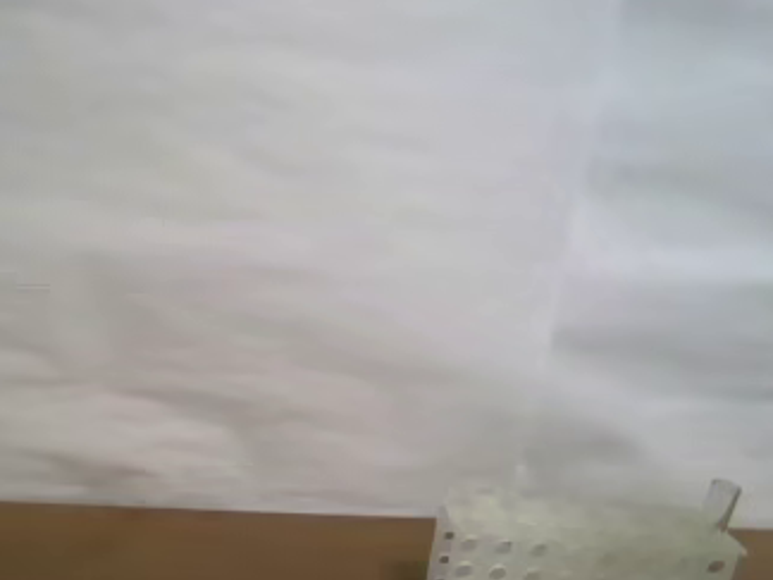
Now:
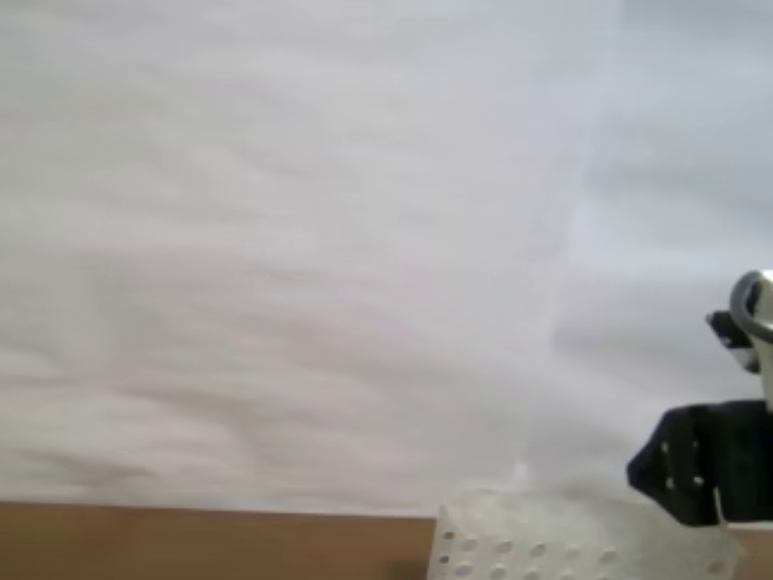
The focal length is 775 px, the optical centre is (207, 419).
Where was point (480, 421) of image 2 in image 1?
[480, 421]
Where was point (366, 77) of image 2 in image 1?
[365, 77]
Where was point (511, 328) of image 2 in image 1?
[511, 328]
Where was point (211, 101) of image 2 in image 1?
[210, 101]
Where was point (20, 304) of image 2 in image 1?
[19, 304]
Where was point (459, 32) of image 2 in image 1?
[458, 32]
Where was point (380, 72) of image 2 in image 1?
[379, 72]
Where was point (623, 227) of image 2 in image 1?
[623, 227]
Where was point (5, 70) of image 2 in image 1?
[5, 70]
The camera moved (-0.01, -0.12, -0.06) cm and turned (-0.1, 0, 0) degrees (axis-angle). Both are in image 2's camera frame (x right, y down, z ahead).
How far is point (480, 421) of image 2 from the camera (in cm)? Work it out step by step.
Match in image 1: (480, 421)
Lens distortion: small
Without the rotation = (480, 421) rotated by (0.1, 0, 0) degrees = (480, 420)
Parallax in y = 420 - 421 = -1 px, too small to triangulate
Depth: about 66.3 cm
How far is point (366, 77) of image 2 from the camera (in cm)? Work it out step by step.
Match in image 1: (365, 77)
Lens distortion: small
Without the rotation = (365, 77) rotated by (0.1, 0, 0) degrees = (365, 75)
Parallax in y = 75 - 77 = -2 px, too small to triangulate
Depth: about 55.4 cm
